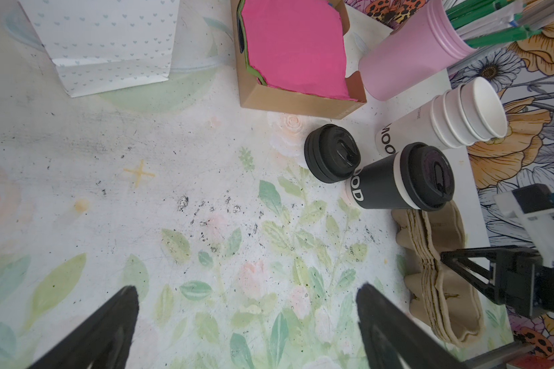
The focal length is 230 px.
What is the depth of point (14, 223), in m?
0.204
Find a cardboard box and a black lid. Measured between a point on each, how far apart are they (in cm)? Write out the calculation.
Cardboard box: at (257, 97), depth ~ 31.6 cm
Black lid: at (331, 152), depth ~ 34.3 cm
Difference in the image plane ~ 13.3 cm
Depth difference = 34.3 - 31.6 = 2.7 cm
Straight-line distance = sqrt(difference in the image plane**2 + depth difference**2) = sqrt(13.3**2 + 2.7**2) = 13.6 cm
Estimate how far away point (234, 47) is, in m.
0.357
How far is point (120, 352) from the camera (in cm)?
8.3
